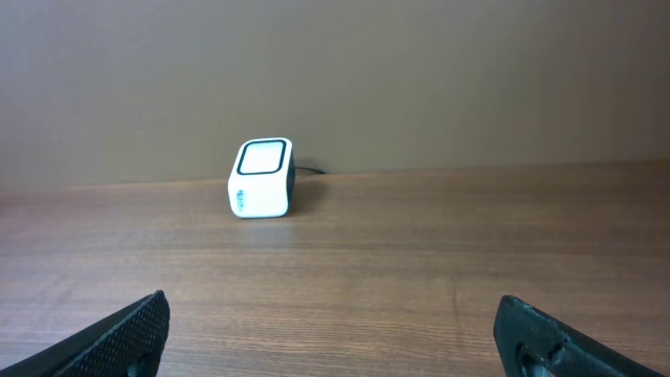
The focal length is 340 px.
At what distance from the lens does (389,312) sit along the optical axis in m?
0.331

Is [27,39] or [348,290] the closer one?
[348,290]

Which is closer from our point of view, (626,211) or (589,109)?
(626,211)

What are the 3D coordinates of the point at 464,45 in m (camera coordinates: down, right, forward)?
(-0.219, 0.205, 0.522)

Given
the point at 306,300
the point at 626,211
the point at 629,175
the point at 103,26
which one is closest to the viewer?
the point at 306,300

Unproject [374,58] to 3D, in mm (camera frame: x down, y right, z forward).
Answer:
(-208, 69, 545)

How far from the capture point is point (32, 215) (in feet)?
2.001

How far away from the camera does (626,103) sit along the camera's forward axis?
531 mm

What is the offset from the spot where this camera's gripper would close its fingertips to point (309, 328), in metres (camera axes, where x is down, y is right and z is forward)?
(0.099, -0.021, 0.228)

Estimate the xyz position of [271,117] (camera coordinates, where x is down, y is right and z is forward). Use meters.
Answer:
(-0.125, -0.108, 0.610)

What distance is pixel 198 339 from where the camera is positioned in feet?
1.058

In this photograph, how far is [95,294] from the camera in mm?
396

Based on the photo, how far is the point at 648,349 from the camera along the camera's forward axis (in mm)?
272

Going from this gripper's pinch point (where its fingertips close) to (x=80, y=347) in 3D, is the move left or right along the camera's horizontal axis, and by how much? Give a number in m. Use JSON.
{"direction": "left", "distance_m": 0.048}

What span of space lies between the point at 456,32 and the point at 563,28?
15.3cm

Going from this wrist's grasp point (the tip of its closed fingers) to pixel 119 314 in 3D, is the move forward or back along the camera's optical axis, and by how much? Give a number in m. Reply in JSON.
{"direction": "back", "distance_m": 0.017}

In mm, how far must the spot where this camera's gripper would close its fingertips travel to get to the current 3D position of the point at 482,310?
282

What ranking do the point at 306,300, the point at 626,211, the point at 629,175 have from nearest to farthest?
the point at 306,300, the point at 626,211, the point at 629,175

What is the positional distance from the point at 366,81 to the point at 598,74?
0.356 metres

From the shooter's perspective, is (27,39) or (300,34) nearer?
(300,34)

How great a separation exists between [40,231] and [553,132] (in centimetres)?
86.4

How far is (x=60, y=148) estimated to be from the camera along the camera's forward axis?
0.688 m

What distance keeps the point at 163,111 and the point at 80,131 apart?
19.3 cm

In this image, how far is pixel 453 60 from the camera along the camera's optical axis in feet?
1.748

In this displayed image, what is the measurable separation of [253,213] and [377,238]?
19.3cm

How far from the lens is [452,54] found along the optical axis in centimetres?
53.0

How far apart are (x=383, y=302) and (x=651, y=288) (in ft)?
0.848
